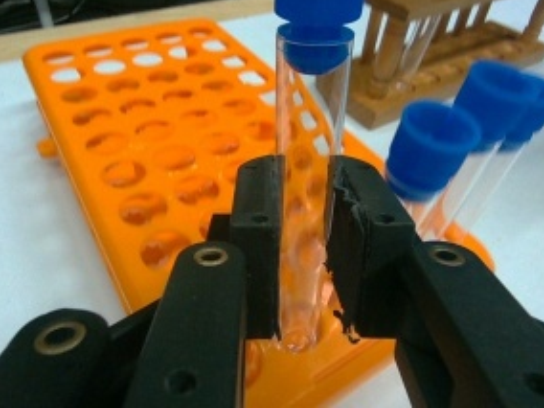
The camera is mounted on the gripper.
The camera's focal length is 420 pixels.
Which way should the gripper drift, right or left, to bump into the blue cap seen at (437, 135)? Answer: Right
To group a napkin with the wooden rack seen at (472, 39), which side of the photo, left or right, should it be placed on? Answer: Right
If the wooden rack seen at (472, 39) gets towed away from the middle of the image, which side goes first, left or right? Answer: Right
